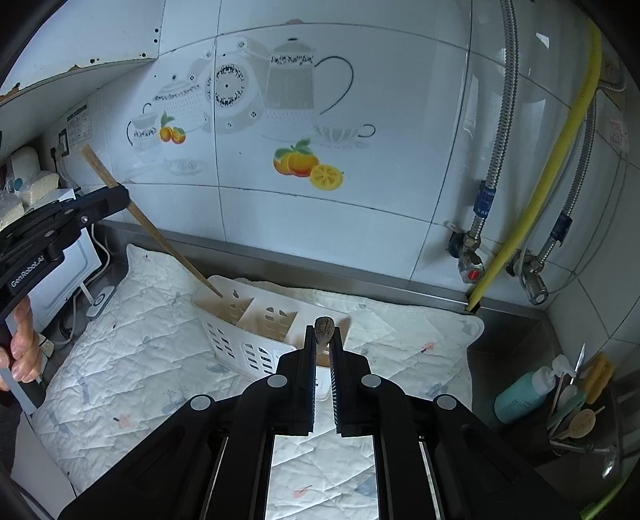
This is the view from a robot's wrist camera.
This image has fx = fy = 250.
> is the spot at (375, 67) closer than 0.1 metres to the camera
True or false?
false
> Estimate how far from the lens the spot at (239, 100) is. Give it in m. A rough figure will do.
0.27
